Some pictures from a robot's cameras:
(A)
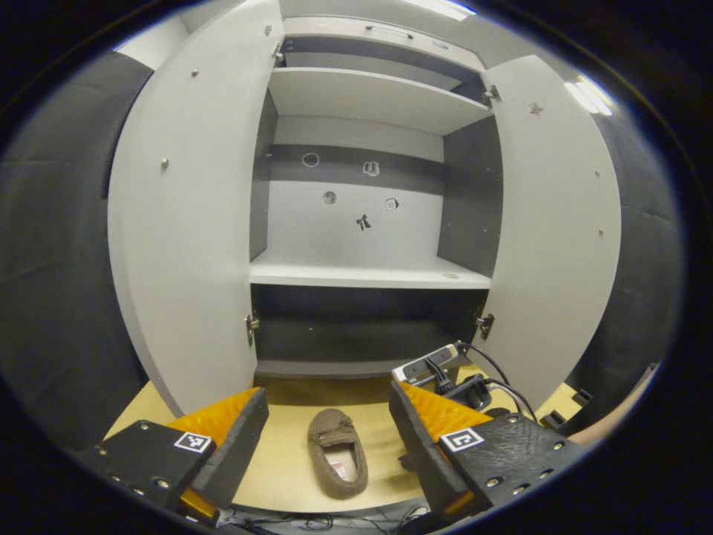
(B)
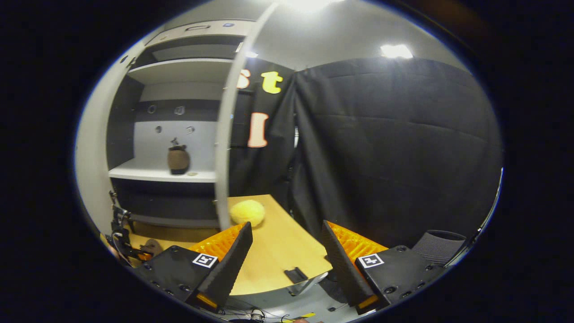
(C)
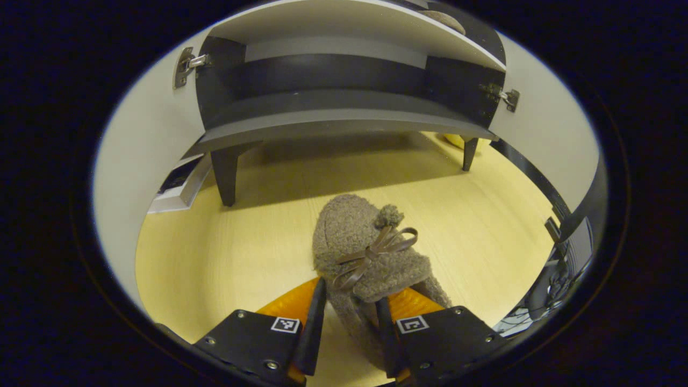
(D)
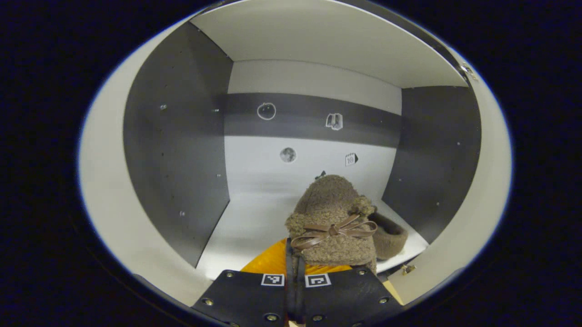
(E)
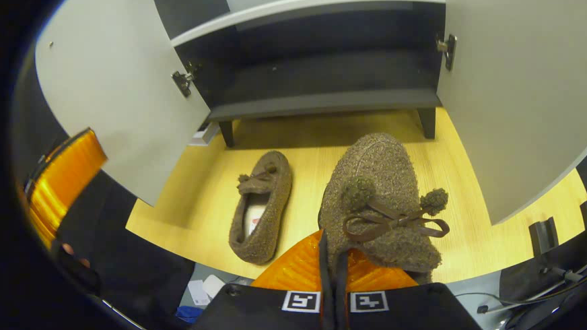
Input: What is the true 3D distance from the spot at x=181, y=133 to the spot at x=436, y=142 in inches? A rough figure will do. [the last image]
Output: 20 in
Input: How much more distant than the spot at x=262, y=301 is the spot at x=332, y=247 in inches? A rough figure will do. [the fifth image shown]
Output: 2 in
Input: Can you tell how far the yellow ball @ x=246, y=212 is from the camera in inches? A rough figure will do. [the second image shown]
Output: 24 in
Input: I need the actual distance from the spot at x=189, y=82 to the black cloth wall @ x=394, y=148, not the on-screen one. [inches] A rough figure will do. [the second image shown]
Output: 44 in
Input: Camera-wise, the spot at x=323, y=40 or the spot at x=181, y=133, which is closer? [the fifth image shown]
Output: The spot at x=181, y=133
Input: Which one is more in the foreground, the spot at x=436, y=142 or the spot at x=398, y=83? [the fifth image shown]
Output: The spot at x=398, y=83
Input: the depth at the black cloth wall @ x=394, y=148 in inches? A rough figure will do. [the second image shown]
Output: 24 in
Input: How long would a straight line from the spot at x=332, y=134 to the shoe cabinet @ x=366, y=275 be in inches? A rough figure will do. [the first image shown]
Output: 18 in
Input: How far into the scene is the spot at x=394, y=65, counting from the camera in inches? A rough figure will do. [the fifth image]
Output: 14 in
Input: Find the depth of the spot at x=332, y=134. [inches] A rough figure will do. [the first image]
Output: 21 in
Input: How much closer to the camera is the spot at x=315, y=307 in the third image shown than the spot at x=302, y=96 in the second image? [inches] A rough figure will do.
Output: 41 in
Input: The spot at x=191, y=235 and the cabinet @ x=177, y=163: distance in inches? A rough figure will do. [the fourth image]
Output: 5 in
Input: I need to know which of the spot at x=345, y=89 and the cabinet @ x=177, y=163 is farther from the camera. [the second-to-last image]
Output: The spot at x=345, y=89
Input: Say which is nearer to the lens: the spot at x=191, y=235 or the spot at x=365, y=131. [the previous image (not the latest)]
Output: The spot at x=191, y=235
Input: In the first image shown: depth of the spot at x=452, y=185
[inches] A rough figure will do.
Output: 23 in
